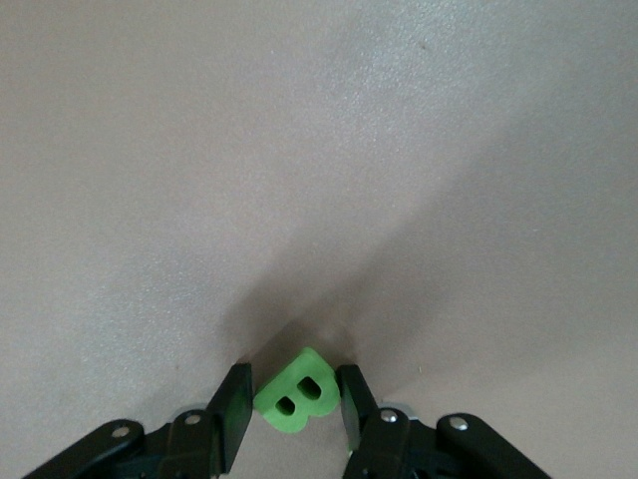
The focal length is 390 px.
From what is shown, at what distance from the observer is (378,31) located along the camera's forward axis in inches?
5.52

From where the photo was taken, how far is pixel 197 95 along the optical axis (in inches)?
5.72

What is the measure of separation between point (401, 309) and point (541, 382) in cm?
6.4

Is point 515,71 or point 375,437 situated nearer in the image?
point 375,437

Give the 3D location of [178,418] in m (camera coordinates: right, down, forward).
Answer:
(-0.043, 0.054, 0.116)

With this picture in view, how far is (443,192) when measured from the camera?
0.479 feet

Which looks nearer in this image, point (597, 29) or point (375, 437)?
point (375, 437)

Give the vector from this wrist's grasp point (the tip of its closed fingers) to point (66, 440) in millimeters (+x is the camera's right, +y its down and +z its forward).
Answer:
(-99, 26, 1)

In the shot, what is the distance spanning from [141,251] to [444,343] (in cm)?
12.6

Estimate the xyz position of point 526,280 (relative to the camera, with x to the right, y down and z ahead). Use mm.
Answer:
(80, 15, 149)

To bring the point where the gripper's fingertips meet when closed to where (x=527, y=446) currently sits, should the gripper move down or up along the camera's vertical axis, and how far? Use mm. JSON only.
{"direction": "down", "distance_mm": 25}

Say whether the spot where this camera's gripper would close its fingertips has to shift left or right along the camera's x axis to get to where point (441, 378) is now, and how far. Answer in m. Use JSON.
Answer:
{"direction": "right", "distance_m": 0.059}

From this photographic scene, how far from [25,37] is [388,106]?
140 millimetres

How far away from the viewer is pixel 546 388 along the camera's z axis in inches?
6.05

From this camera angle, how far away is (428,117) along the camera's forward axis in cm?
14.3

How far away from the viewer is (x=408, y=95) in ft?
0.467

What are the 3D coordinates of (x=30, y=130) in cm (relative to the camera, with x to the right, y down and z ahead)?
(-11.4, -4.3, 14.9)

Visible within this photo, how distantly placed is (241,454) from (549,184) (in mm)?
165

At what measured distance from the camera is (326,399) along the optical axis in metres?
0.150

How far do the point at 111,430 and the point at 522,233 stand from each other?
0.499ft

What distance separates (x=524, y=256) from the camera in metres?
0.148

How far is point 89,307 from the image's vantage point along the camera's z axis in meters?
0.157

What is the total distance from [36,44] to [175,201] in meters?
0.079

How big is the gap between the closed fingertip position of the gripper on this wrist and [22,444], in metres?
0.121
